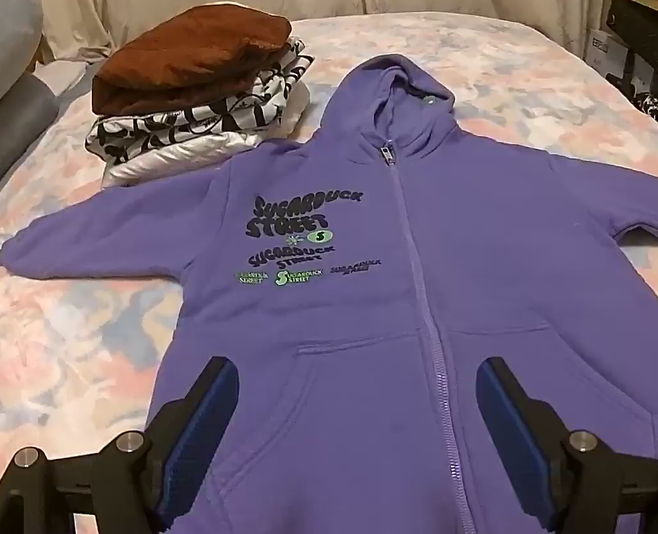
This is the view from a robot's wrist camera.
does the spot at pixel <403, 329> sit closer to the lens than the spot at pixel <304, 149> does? yes
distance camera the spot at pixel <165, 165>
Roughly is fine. 524 millimeters or so.
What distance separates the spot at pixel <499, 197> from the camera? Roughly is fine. It's about 463 millimeters away.
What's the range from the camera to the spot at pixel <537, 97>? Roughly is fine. Depth: 729 millimeters.
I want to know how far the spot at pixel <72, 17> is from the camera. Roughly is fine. It's roughly 1174 millimeters from the lens.
